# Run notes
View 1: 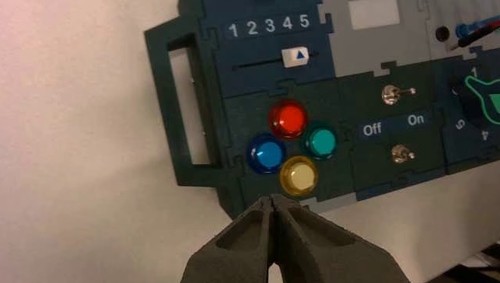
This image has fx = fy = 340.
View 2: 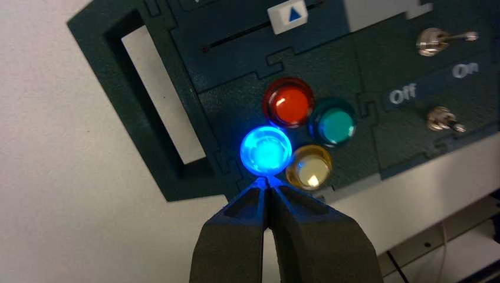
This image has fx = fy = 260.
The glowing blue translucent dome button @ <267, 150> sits 6.2 in from the camera.
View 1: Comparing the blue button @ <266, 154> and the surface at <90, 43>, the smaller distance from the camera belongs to the blue button @ <266, 154>.
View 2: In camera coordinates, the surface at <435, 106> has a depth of 6.9 in.
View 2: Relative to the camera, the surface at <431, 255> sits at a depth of 17.9 in.
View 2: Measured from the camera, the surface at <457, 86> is 6.8 in away.
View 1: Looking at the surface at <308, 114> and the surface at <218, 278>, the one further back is the surface at <308, 114>.
